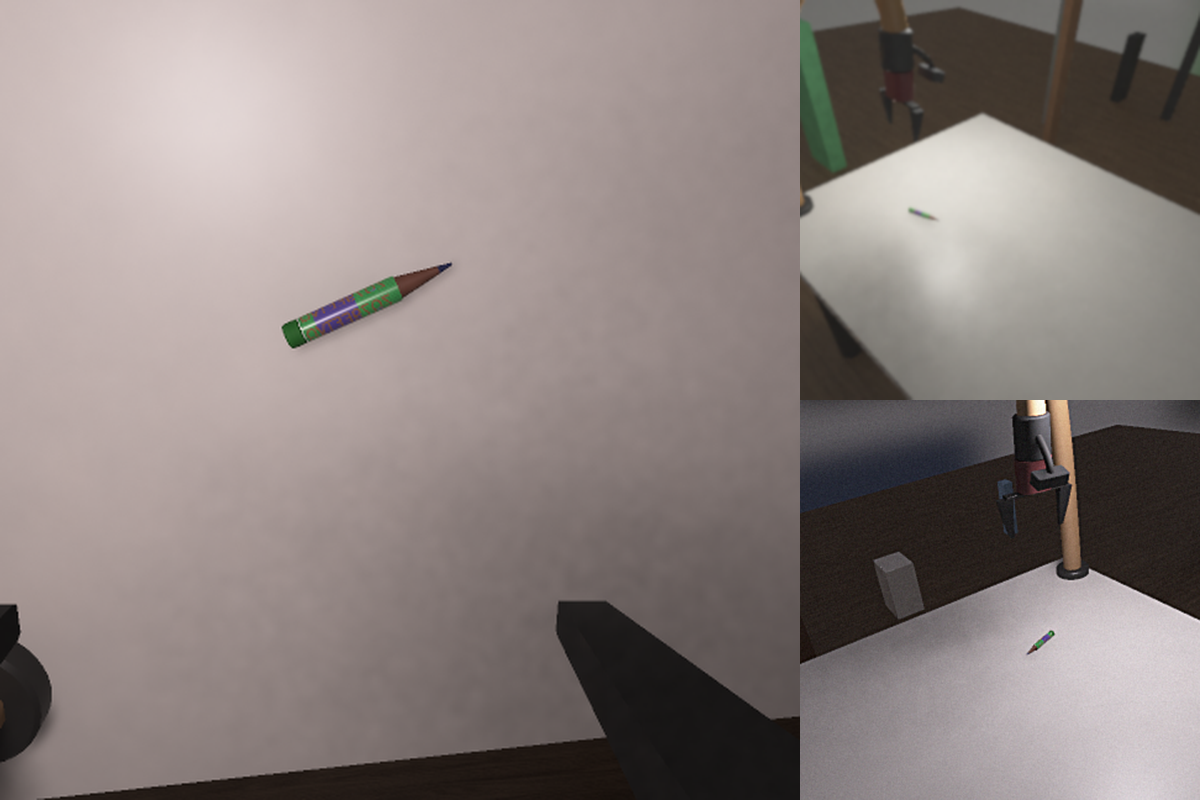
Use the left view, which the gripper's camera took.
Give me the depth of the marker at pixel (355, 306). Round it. About 35 cm.
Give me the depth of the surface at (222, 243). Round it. About 35 cm.
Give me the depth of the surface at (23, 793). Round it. About 44 cm.
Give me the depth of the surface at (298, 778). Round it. About 143 cm.
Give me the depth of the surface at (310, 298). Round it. About 36 cm.
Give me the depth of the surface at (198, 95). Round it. About 33 cm.
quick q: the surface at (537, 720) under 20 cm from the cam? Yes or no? No.
